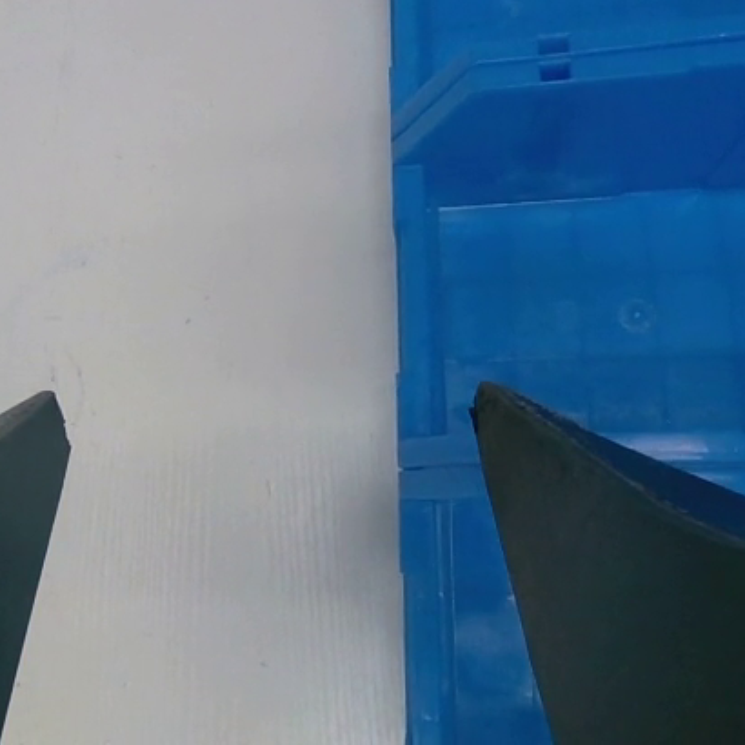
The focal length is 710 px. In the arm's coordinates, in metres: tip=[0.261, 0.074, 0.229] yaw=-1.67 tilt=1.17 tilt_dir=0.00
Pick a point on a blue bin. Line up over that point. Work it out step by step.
Blue bin: at (624, 49)
Going straight down, the gripper lands at: (373, 470)
Gap right in the image ≈ 0.110 m
Gap up in the image ≈ 0.145 m
Image right, in the arm's axes = (cos(yaw), sin(yaw)) = (cos(-1.67), sin(-1.67)) = (-0.099, -0.995)
Image up, in the arm's axes = (-sin(yaw), cos(yaw)) = (0.995, -0.099)
Move = gap right · image right + gap up · image up = 0.110 · (-0.099, -0.995) + 0.145 · (0.995, -0.099) = (0.133, -0.124) m
Goal = tip + move = (0.261, 0.074) + (0.133, -0.124) = (0.394, -0.050) m
Distance to move = √(0.133² + (-0.124)²) = 0.182 m
Lined up already (within 0.02 m)? 0.182 ≥ 0.02, so no
